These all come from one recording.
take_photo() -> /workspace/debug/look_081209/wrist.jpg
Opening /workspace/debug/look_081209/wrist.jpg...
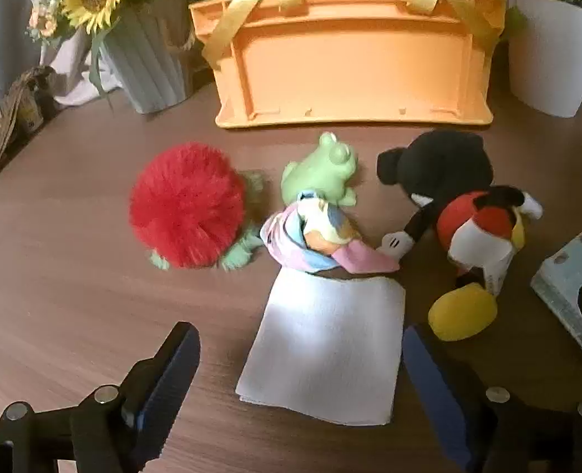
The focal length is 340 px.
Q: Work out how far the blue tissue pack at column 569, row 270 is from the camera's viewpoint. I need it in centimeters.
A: 14.2 cm or so.
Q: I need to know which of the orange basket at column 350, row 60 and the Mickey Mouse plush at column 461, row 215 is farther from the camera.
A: the orange basket
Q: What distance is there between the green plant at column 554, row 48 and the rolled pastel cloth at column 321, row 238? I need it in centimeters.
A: Straight line: 36.9 cm.
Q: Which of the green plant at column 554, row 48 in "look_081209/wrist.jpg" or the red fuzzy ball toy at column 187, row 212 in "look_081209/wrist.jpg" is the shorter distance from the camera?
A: The red fuzzy ball toy is nearer.
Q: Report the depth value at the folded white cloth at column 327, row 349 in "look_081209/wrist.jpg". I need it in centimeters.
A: Around 16.2 cm.
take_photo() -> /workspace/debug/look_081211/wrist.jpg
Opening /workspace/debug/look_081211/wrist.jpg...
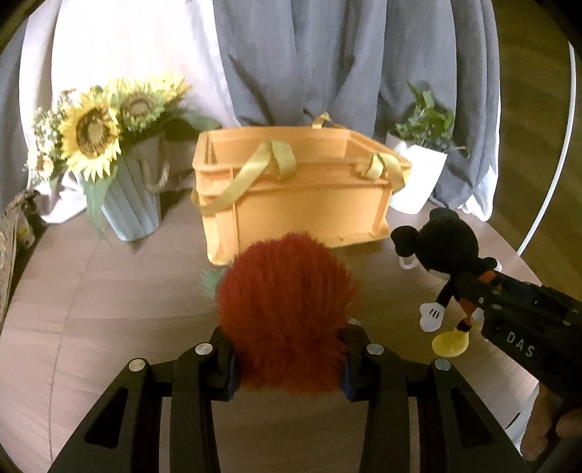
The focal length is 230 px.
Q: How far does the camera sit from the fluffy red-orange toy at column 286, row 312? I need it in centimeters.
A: The camera is 8.1 cm from the fluffy red-orange toy at column 286, row 312.
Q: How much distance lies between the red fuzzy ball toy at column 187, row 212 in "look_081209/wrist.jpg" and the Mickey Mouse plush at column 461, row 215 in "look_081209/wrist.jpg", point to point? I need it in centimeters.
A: Roughly 14.6 cm in a straight line.
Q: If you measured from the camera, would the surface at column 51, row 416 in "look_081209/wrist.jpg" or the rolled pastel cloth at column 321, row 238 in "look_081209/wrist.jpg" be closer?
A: The surface at column 51, row 416 in "look_081209/wrist.jpg", I think.
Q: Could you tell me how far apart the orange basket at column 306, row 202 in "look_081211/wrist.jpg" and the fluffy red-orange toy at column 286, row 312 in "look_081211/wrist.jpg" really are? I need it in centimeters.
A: Around 21.7 cm, point to point.
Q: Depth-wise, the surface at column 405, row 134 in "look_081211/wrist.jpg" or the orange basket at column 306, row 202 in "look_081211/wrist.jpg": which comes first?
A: It looks like the orange basket at column 306, row 202 in "look_081211/wrist.jpg" is nearer.
